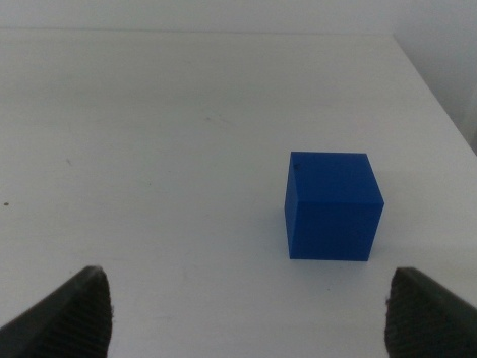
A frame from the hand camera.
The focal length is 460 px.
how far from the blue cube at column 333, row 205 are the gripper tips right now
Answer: 164 mm away.
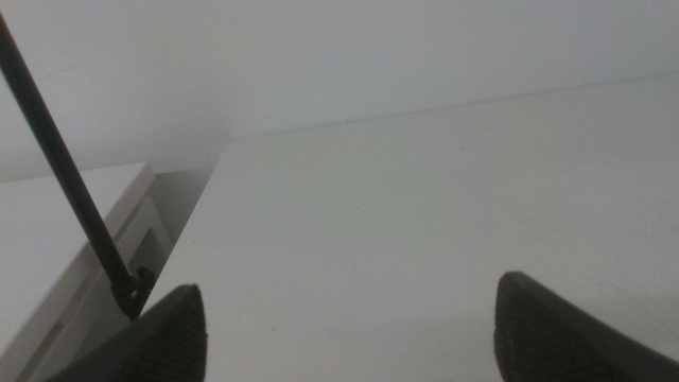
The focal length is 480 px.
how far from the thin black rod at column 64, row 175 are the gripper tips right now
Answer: 371 mm away.
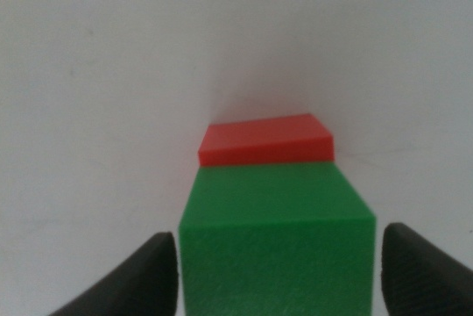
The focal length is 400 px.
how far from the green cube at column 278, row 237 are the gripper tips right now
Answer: 27 mm away.
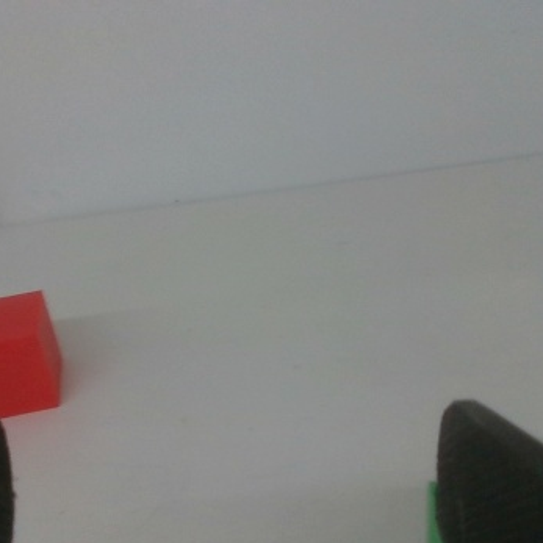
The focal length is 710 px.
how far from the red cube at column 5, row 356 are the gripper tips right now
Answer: 303 mm away.
